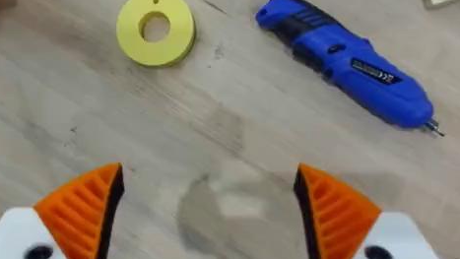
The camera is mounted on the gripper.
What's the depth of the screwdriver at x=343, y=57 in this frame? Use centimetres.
I'd say 36.0 centimetres.
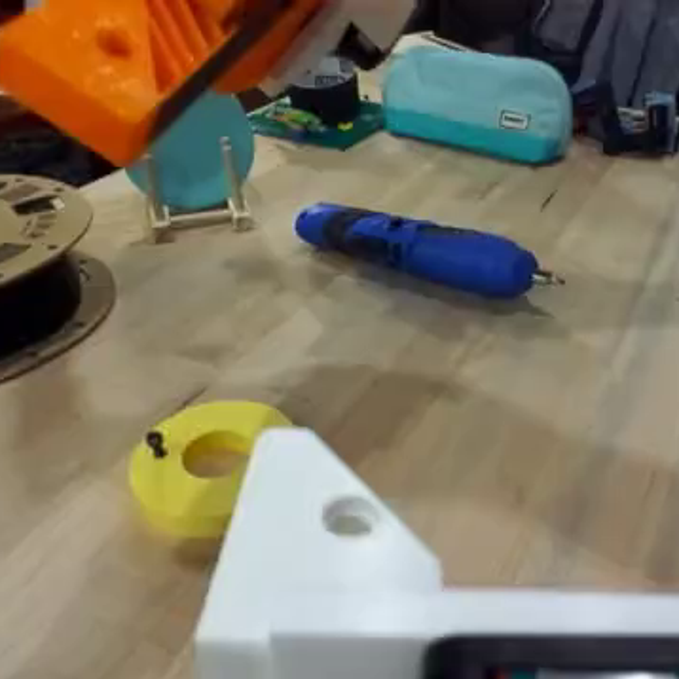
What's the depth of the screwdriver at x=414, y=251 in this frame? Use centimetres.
I'd say 53.1 centimetres.
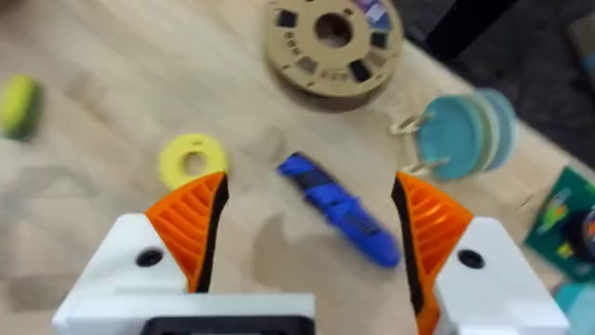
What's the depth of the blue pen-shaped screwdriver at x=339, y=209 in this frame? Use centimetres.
I'd say 45.5 centimetres.
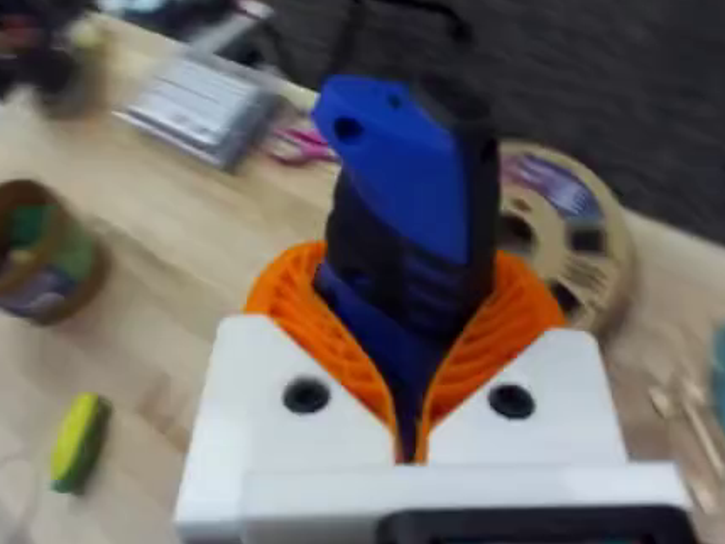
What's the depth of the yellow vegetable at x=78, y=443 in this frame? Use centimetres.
I'd say 57.9 centimetres.
